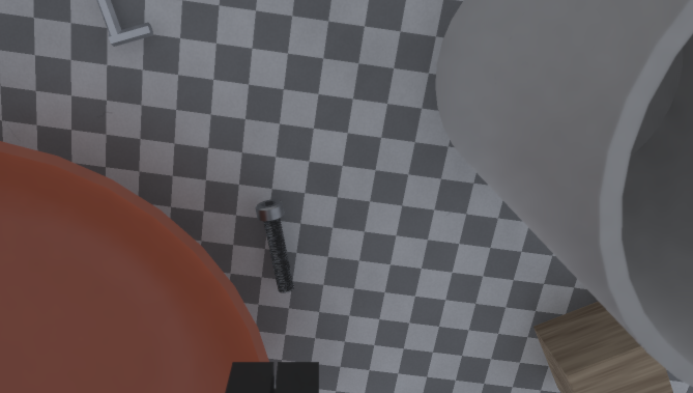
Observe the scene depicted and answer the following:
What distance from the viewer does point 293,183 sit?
0.193 m

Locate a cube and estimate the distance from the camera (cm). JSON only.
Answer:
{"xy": [604, 371], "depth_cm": 18.8}

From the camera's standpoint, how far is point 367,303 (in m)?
0.209

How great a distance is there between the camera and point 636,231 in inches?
6.11

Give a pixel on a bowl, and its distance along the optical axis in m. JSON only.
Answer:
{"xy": [40, 309], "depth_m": 0.199}

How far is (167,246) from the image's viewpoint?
0.581ft

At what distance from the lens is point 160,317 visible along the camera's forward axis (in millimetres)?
203

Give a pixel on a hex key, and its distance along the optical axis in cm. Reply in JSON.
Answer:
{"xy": [109, 10], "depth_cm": 16.9}

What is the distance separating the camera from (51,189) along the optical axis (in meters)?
0.172

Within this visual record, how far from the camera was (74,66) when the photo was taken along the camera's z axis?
0.177 metres

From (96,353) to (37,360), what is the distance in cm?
2.3

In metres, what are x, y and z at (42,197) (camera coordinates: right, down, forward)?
(-0.097, 0.000, 0.176)

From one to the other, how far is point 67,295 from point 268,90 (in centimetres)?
10.3

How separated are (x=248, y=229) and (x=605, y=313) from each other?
13.0 centimetres

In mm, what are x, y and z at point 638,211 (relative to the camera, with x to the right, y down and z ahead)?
(82, 4, 165)

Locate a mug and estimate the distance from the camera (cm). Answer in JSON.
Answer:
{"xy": [573, 120], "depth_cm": 8.8}

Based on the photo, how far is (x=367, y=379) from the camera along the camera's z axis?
22.0 centimetres

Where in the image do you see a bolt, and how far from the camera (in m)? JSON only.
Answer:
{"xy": [276, 242], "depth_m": 0.192}

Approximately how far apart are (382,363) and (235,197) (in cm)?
8.6
